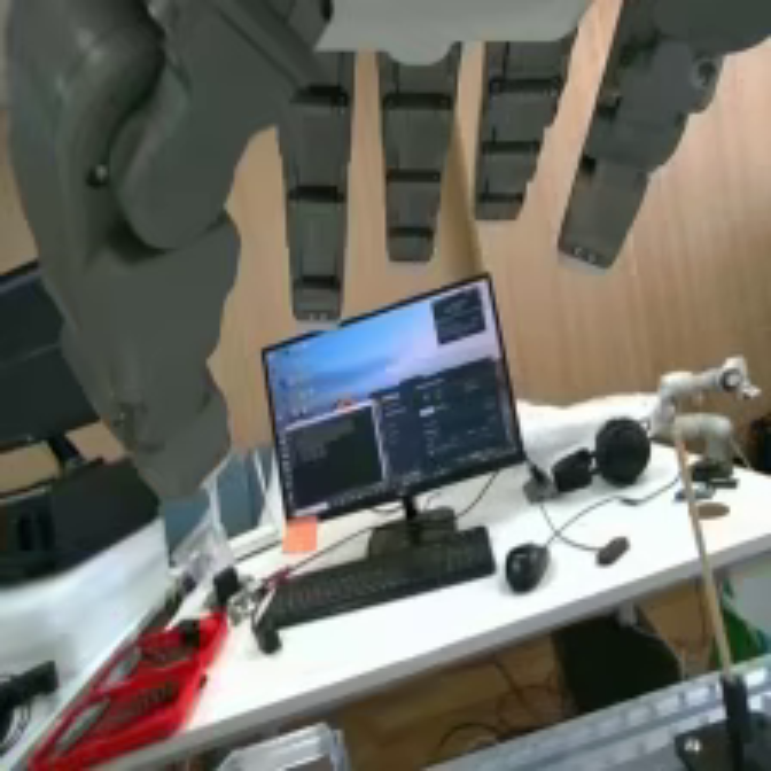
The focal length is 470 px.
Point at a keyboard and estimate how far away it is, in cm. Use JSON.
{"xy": [459, 559], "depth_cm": 85.0}
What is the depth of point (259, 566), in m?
1.18
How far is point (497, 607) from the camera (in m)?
0.71
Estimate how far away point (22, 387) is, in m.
1.11
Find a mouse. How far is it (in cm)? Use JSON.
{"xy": [524, 566], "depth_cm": 73.2}
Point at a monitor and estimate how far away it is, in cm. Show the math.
Position in the image: (404, 400)
Endpoints: (275, 438), (506, 369)
Apparent size = √((506 − 275)² + (438 − 369)²) = 241 px
Real size ≈ 52.4 cm
Distance from the camera = focal length × real size / apparent size = 470 × 52.4 / 241 = 102.2 cm
